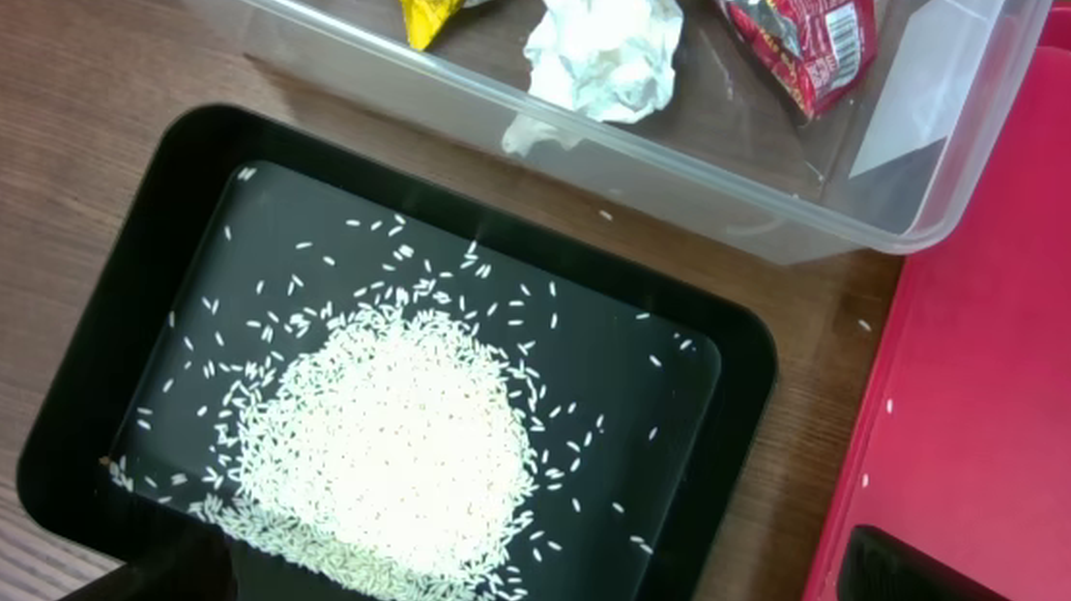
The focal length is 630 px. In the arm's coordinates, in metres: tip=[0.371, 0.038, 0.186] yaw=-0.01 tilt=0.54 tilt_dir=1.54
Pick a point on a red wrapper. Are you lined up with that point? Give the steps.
Red wrapper: at (805, 26)
Spot straight below the gripper: (533, 446)
Gap right in the image ≈ 0.107 m
Gap up in the image ≈ 0.173 m
Image right, in the arm's axes = (cos(yaw), sin(yaw)) = (cos(-0.01), sin(-0.01)) = (1.000, -0.010)
Image up, in the arm's axes = (-sin(yaw), cos(yaw)) = (0.010, 1.000)
Move = gap right × image right + gap up × image up = 0.107 × (1.000, -0.010) + 0.173 × (0.010, 1.000) = (0.109, 0.172) m
Goal = tip + move = (0.371, 0.038) + (0.109, 0.172) = (0.480, 0.210) m
Distance to move = √(0.109² + 0.172²) = 0.204 m
Lined up (within 0.02 m)? 0.204 ≥ 0.02, so no
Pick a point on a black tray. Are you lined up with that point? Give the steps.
Black tray: at (607, 598)
Spot straight below the gripper: (533, 446)
Gap right in the image ≈ 0.034 m
Gap up in the image ≈ -0.069 m
Image right, in the arm's axes = (cos(yaw), sin(yaw)) = (cos(-0.01), sin(-0.01)) = (1.000, -0.010)
Image up, in the arm's axes = (-sin(yaw), cos(yaw)) = (0.010, 1.000)
Move = gap right × image right + gap up × image up = 0.034 × (1.000, -0.010) + (-0.069) × (0.010, 1.000) = (0.033, -0.069) m
Goal = tip + move = (0.371, 0.038) + (0.033, -0.069) = (0.404, -0.031) m
Distance to move = √(0.033² + (-0.069)²) = 0.076 m
Lined up (within 0.02 m)? 0.076 ≥ 0.02, so no
